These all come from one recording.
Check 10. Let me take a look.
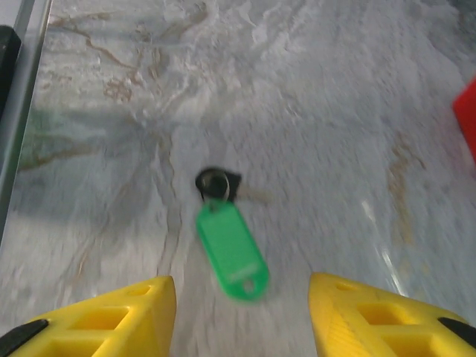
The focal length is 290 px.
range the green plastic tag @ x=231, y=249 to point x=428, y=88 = 17.4 cm
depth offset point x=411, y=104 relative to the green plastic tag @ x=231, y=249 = 5.6 cm
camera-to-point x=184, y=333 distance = 11.7 cm
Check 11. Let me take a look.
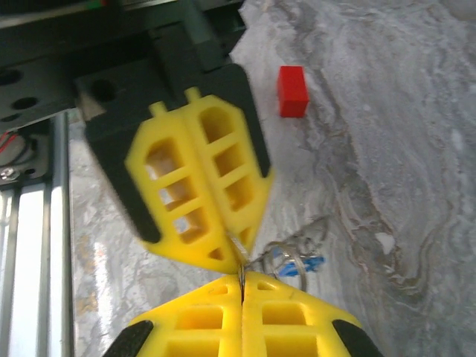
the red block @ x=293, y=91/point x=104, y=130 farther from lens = The red block @ x=293, y=91
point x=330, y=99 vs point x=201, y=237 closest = Point x=201, y=237
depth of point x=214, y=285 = 8.3 cm
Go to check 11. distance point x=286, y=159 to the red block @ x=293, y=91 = 8.3 cm
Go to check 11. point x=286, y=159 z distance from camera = 32.8 cm
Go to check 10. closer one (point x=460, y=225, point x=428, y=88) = Point x=460, y=225
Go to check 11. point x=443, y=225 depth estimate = 29.6 cm
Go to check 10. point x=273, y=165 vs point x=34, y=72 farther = Point x=34, y=72
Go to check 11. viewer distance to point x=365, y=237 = 28.7 cm
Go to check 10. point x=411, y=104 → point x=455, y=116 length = 2.7 cm
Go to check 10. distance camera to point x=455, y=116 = 18.2 cm
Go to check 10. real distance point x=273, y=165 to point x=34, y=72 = 17.2 cm
